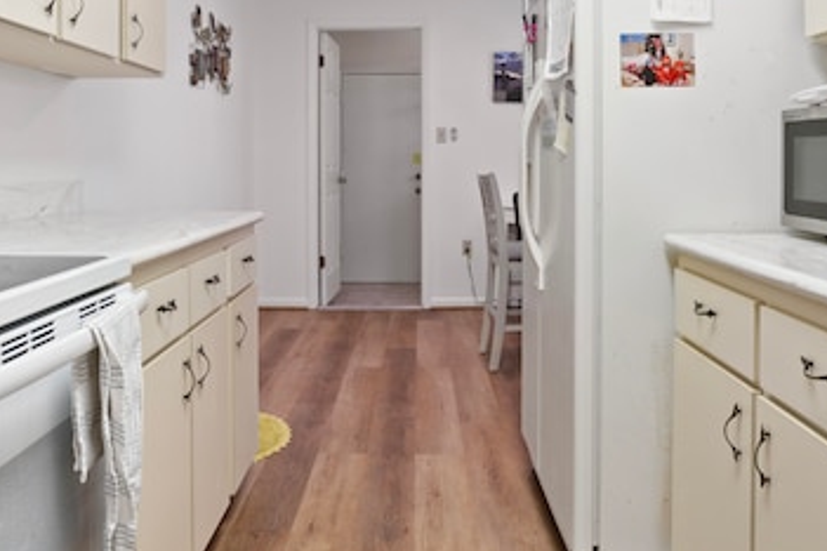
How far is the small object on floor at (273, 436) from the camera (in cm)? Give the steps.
Endpoints: (261, 412), (261, 461)
Real span ≈ 19.3 cm
Span in the image = 461 − 412 = 49 px
Focal length ≈ 730 px
Distance from the camera = focal length × real span / span in the image = 730 × 19.3 / 49 = 287.5 cm
